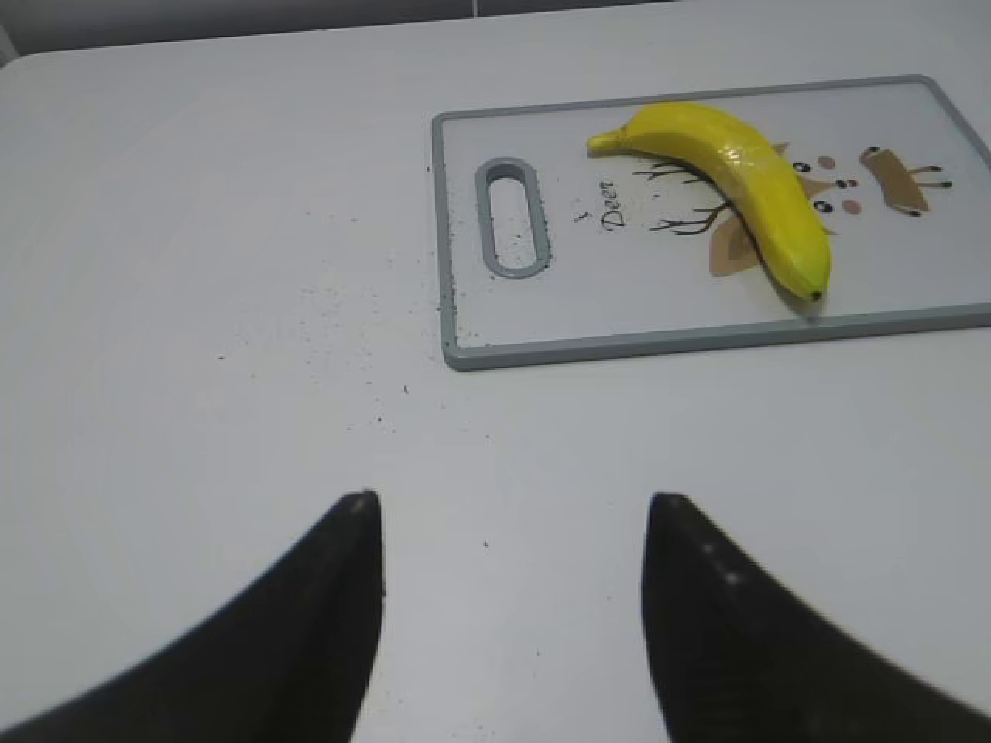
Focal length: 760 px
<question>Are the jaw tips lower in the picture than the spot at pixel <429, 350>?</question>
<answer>Yes.</answer>
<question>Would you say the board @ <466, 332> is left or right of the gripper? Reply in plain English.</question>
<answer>To center on the board @ <466, 332>, the arm must translate left.</answer>
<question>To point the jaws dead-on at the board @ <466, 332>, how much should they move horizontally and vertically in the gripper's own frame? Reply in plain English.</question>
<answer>To center the board @ <466, 332> on the tool axis, the gripper moves 2.1 cm to the left and 6.3 cm down.</answer>
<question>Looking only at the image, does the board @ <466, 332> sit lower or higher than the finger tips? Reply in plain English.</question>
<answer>The board @ <466, 332> is higher in the image.</answer>
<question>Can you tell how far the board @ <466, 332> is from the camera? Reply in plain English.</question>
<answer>By my estimate, the board @ <466, 332> is 41.2 cm from the camera.</answer>
